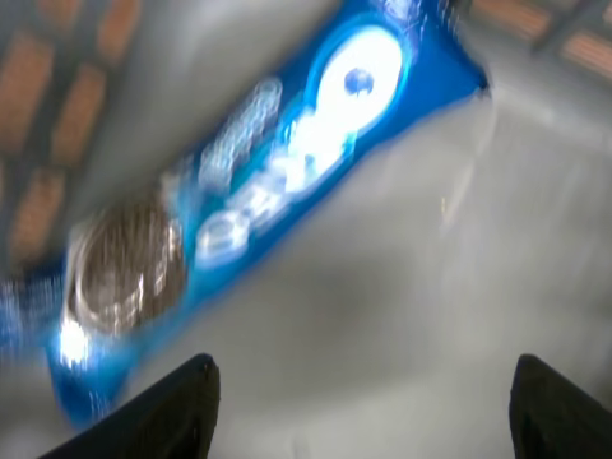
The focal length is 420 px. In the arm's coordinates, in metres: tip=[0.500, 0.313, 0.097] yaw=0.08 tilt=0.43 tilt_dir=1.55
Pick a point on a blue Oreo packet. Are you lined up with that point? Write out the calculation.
Blue Oreo packet: at (384, 68)
Going straight down, the gripper lands at: (348, 308)
Gap right in the image ≈ 0.010 m
Gap up in the image ≈ 0.081 m
Image right, in the arm's axes = (cos(yaw), sin(yaw)) = (cos(0.08), sin(0.08)) = (0.997, 0.080)
Image up, in the arm's axes = (-sin(yaw), cos(yaw)) = (-0.080, 0.997)
Move = gap right × image right + gap up × image up = 0.010 × (0.997, 0.080) + 0.081 × (-0.080, 0.997) = (0.003, 0.082) m
Goal = tip + move = (0.500, 0.313) + (0.003, 0.082) = (0.503, 0.395) m
Length of the move = √(0.003² + 0.082²) = 0.082 m
Lined up (within 0.02 m)? 0.082 ≥ 0.02, so no
